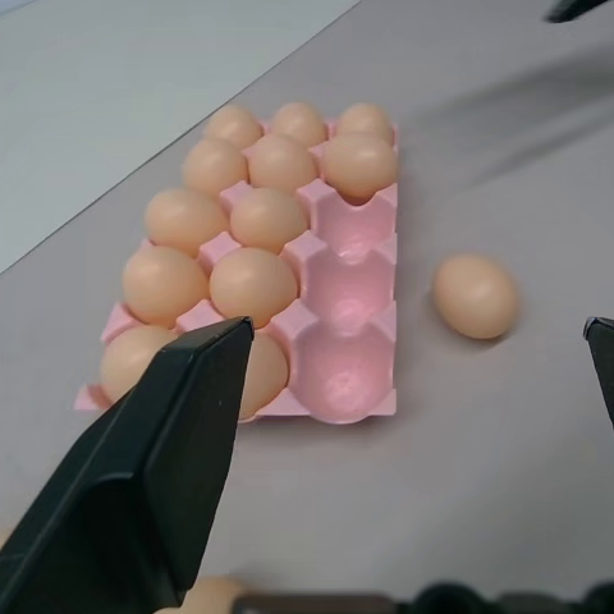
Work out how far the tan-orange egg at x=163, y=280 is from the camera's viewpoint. ~232mm.
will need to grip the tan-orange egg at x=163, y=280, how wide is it ~36mm.
